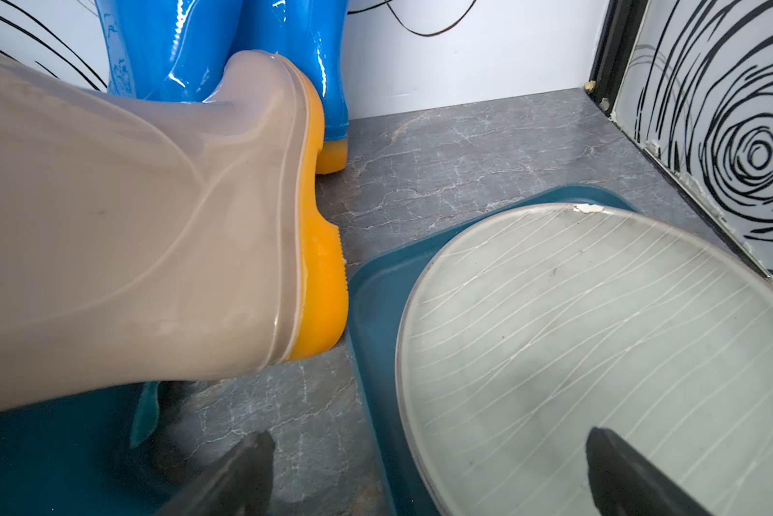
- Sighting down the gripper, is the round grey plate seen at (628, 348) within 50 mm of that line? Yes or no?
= no
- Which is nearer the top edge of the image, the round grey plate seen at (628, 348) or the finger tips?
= the round grey plate seen at (628, 348)
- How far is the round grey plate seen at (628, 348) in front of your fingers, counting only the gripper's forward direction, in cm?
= 7.3
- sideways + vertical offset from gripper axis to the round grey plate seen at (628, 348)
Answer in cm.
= right: 10.4 and down: 2.8
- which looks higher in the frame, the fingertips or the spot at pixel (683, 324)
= the spot at pixel (683, 324)
